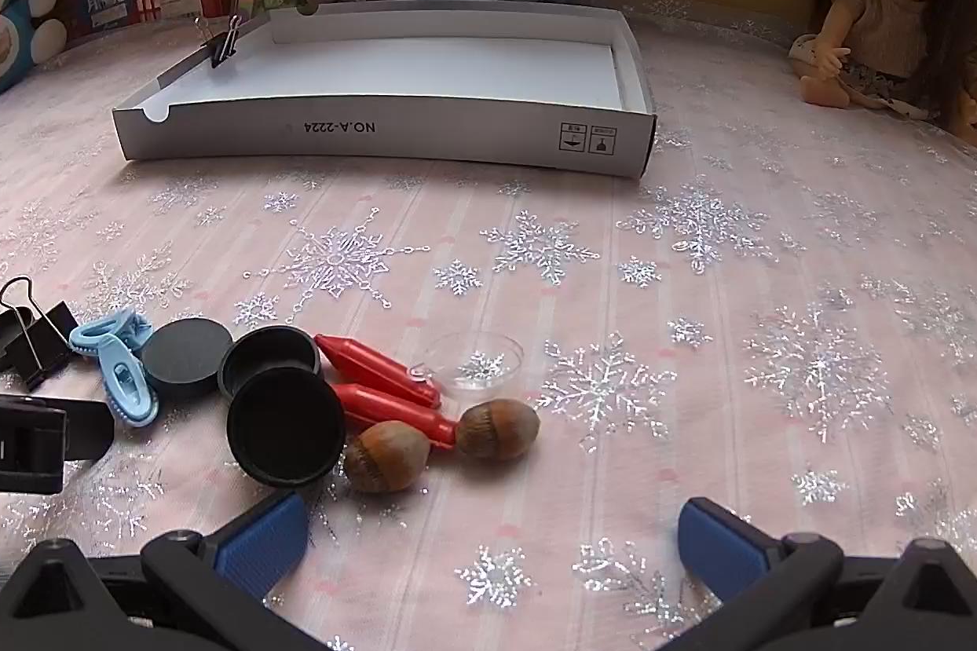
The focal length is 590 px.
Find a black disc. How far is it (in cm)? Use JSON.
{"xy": [183, 352], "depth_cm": 17.7}
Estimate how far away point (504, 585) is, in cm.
14.1
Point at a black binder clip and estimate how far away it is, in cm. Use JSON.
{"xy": [39, 352], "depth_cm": 17.8}
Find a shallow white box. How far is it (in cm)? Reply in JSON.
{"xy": [432, 79], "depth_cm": 35.6}
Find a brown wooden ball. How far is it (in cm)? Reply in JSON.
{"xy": [384, 458], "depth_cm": 15.1}
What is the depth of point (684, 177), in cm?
28.0
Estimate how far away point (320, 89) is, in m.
0.346
